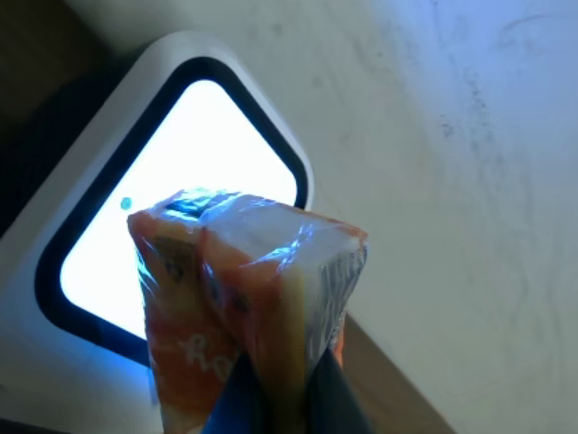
Estimate the camera's range to point (x=228, y=248). Answer in inches. Answer: In this image, the depth of point (x=228, y=248) is roughly 3.2 in.
Is point (x=430, y=162) set back farther from the camera than point (x=228, y=103)? Answer yes or no. Answer: Yes
please estimate depth for point (x=156, y=88)
Answer in inches. Answer: The photo places point (x=156, y=88) at a depth of 4.8 in.
Please report the distance between the lens and point (x=359, y=354). Answer in inches. Answer: The z-distance from the camera to point (x=359, y=354) is 16.5 in.
depth of point (x=243, y=338)
Answer in inches. Answer: The camera sees point (x=243, y=338) at a depth of 3.2 in.
Range to point (x=47, y=281), in inches? Answer: Point (x=47, y=281) is at a depth of 4.3 in.
